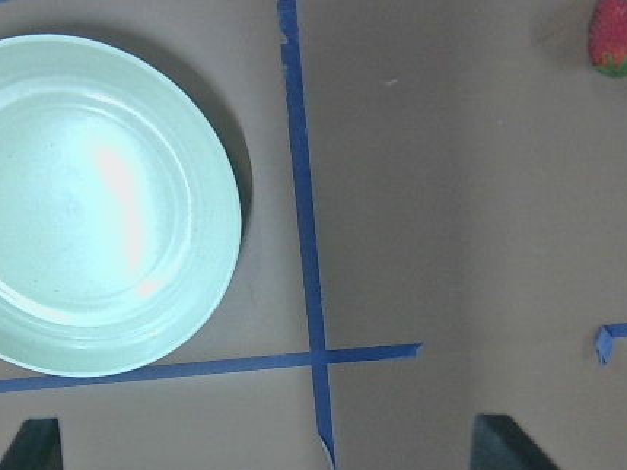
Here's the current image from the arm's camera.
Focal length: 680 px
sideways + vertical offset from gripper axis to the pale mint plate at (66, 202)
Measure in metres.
0.102 m left; 0.027 m up
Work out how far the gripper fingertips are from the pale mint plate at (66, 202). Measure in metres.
0.263 m
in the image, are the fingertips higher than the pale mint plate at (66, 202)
no
